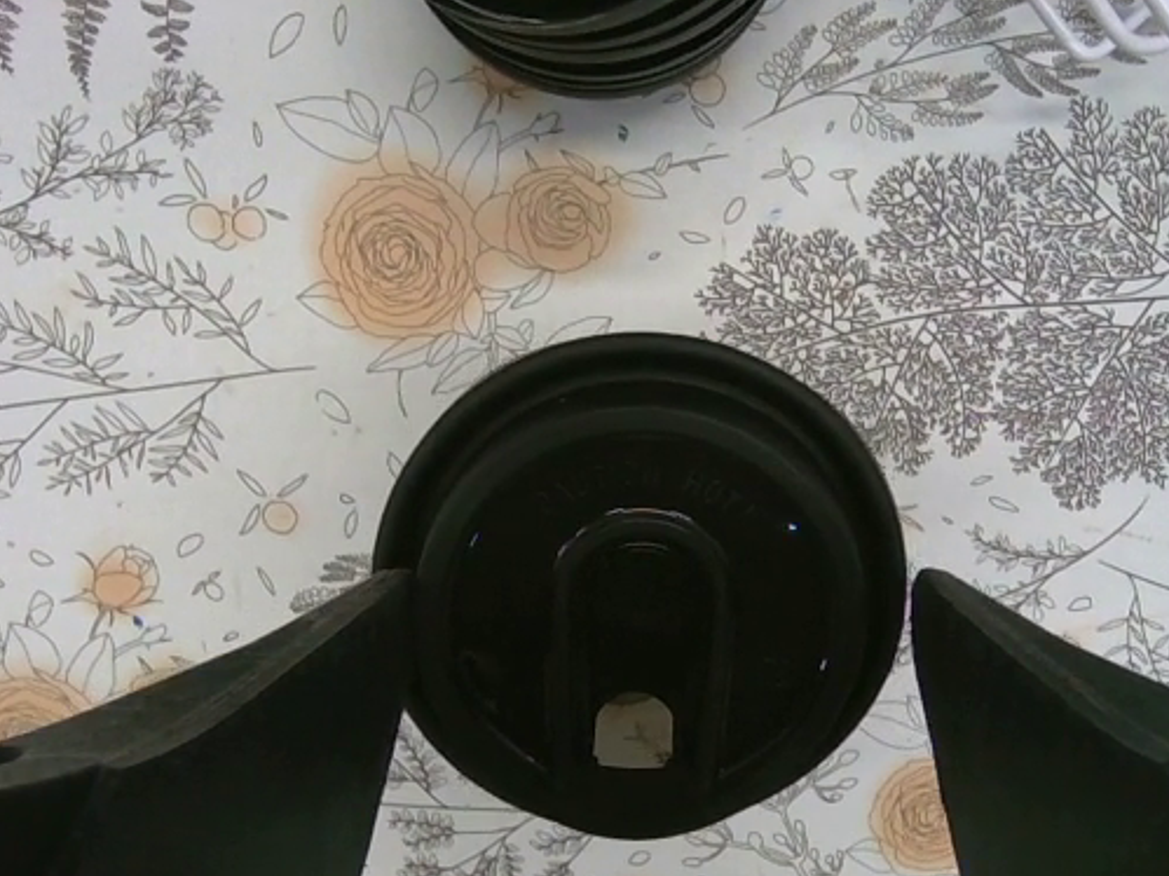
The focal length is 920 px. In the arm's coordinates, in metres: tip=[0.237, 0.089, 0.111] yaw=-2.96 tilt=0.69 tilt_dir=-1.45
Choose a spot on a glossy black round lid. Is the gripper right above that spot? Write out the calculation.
Glossy black round lid: at (638, 584)
Where the gripper would land: (662, 594)
Gap right in the picture ≈ -0.004 m
Gap up in the picture ≈ 0.004 m
Picture right, in the arm's axes = (cos(yaw), sin(yaw)) = (cos(-2.96), sin(-2.96)) = (-0.984, -0.181)
Picture up, in the arm's axes = (-sin(yaw), cos(yaw)) = (0.181, -0.984)
Move = gap right × picture right + gap up × picture up = -0.004 × (-0.984, -0.181) + 0.004 × (0.181, -0.984) = (0.005, -0.003) m
Target = tip + move = (0.237, 0.089) + (0.005, -0.003) = (0.242, 0.086) m
Distance to move = √(0.005² + (-0.003)²) = 0.006 m
Lined up (within 0.02 m)? 0.006 < 0.02, so yes
